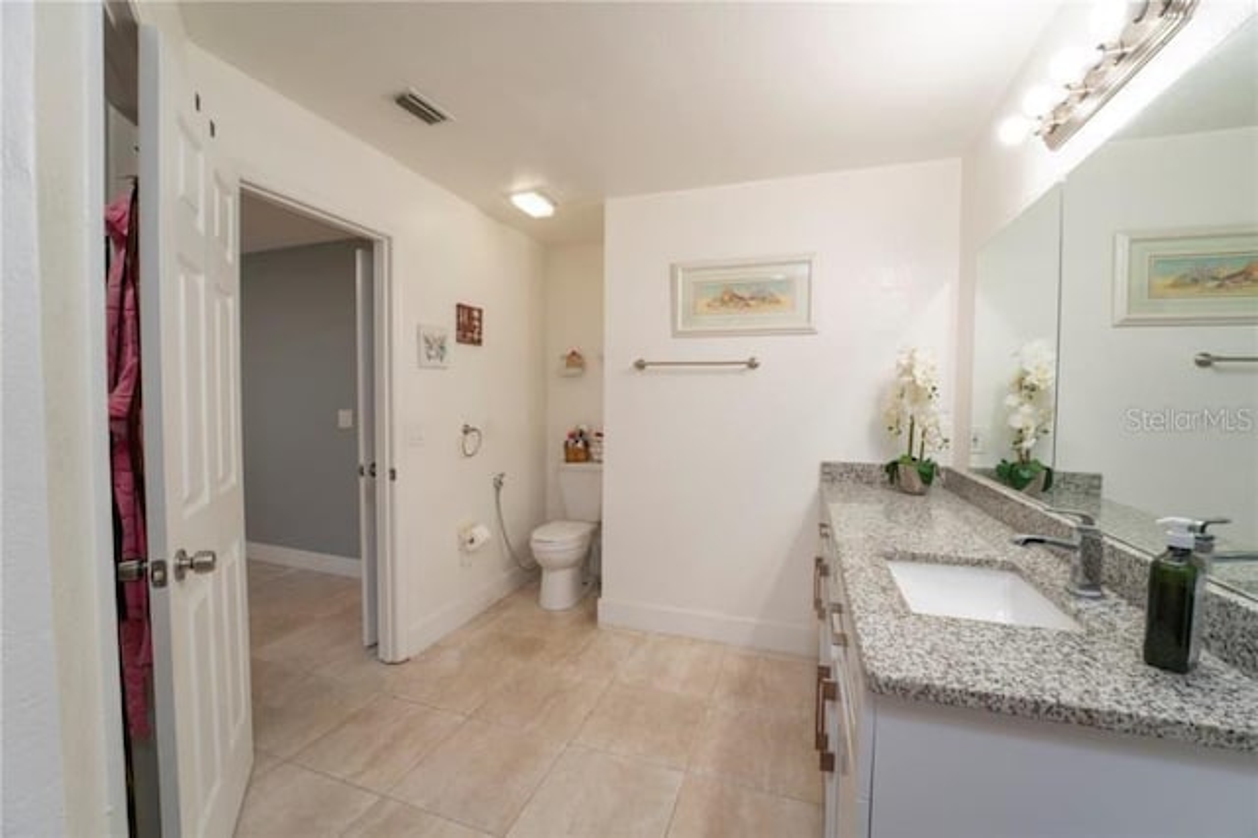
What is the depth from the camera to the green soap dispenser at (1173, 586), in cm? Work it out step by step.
Edges: (1180, 518), (1169, 672)
True span across the view ≈ 22.2 cm
Apparent span = √((1180 − 1169)² + (672 − 518)²) = 154 px
Focal length ≈ 500 px
Distance from the camera = focal length × true span ÷ apparent span = 500 × 22.2 ÷ 154 = 72.1 cm
